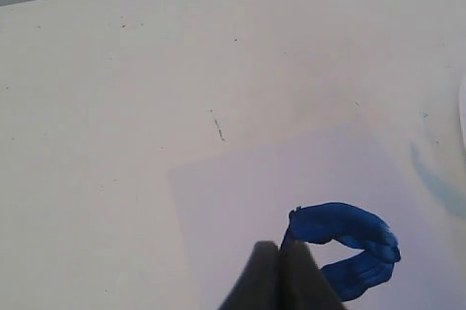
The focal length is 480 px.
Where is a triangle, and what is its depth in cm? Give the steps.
Position in the image: (355, 224)
Edge pixels: (308, 207), (383, 282)
Size in the image = sqrt((383 - 308)^2 + (282 - 207)^2) = 106 px
Physical size: about 9.2 cm
Distance from the camera = focal length * physical size / size in the image = 480 * 9.2 / 106 = 41.7 cm
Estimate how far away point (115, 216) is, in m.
0.44
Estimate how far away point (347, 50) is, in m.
0.58
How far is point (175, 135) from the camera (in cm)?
49.4
